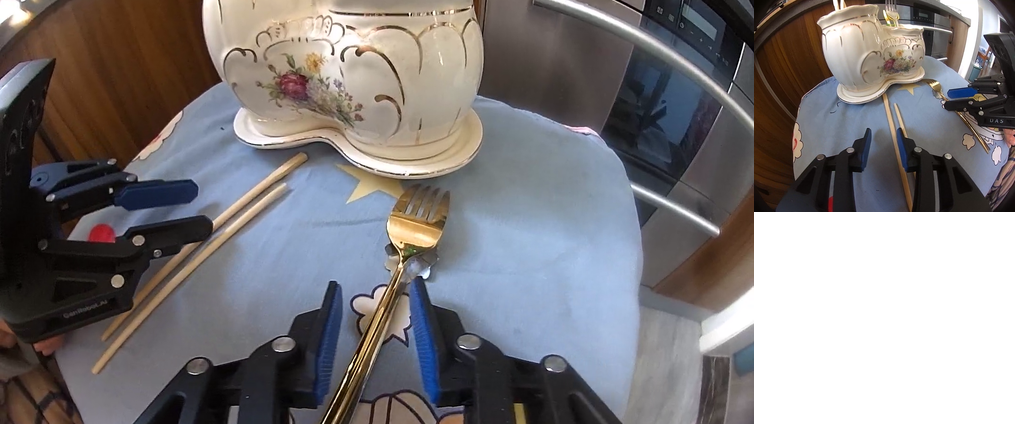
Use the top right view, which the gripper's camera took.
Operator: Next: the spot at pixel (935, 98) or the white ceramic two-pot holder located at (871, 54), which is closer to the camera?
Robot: white ceramic two-pot holder located at (871, 54)
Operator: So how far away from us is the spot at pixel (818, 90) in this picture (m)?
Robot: 0.198
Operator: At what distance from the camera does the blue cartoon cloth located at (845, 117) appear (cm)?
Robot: 15.3
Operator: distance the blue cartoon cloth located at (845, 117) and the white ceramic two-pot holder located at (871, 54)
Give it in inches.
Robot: 4.1
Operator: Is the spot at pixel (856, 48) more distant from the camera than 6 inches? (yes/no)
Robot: no
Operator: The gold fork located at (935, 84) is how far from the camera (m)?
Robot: 0.172
